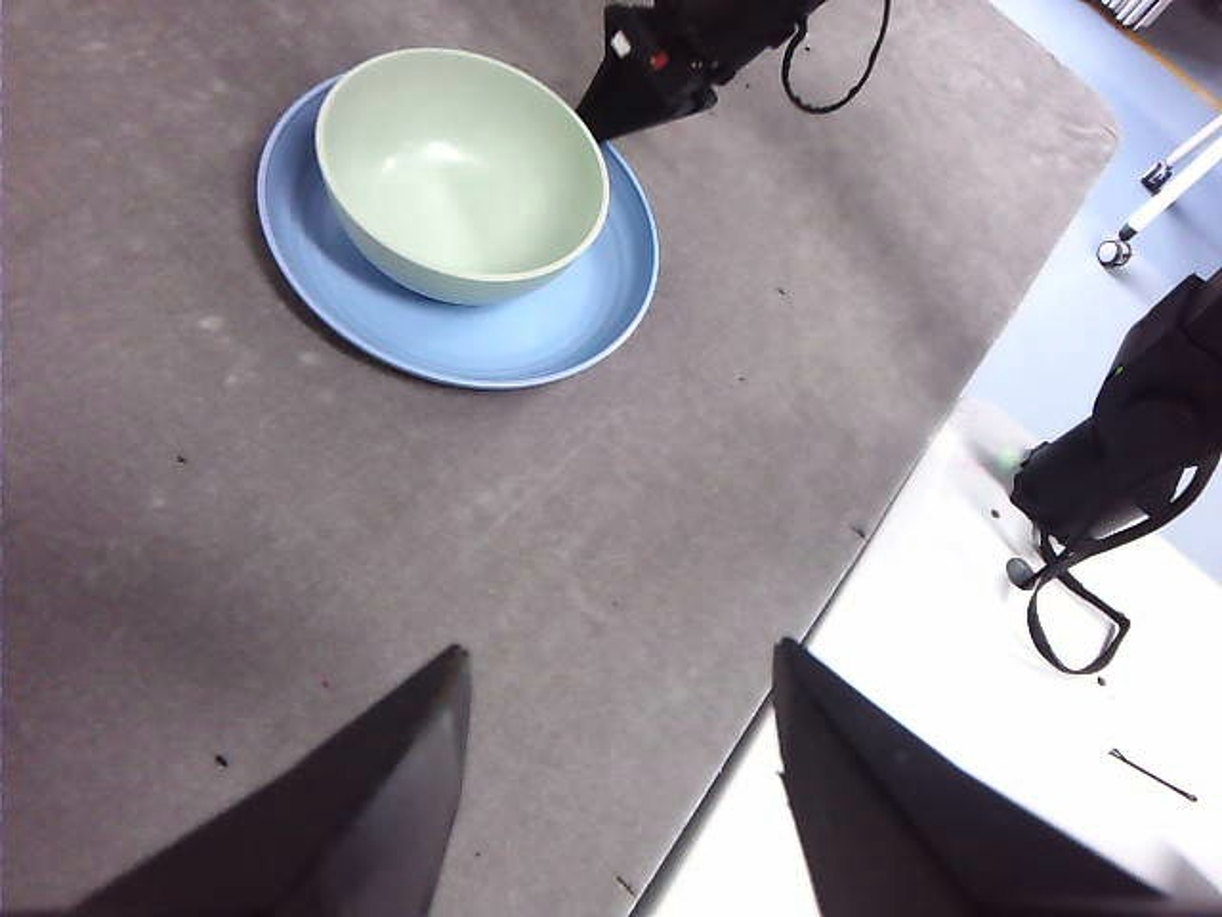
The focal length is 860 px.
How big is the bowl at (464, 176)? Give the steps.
Physical size ≈ 13.2 cm
Edge pixels: (383, 56), (536, 285)
Size in pixels = sqrt((536 - 383)^2 + (285 - 56)^2) = 275 px
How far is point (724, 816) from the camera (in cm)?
36.9
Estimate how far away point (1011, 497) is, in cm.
52.2
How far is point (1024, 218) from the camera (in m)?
0.681
